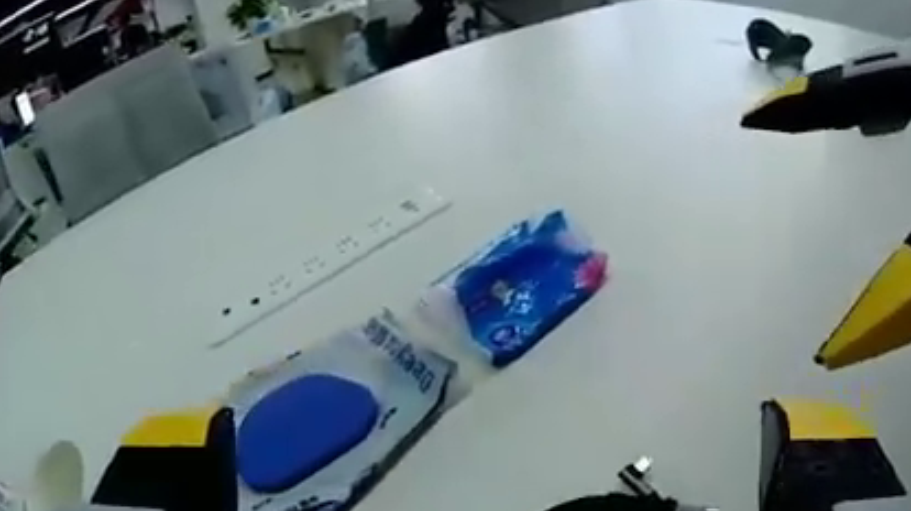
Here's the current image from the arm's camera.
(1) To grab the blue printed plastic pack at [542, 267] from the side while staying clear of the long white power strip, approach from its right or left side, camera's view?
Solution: right
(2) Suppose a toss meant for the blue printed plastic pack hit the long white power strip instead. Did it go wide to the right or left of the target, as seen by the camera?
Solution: left
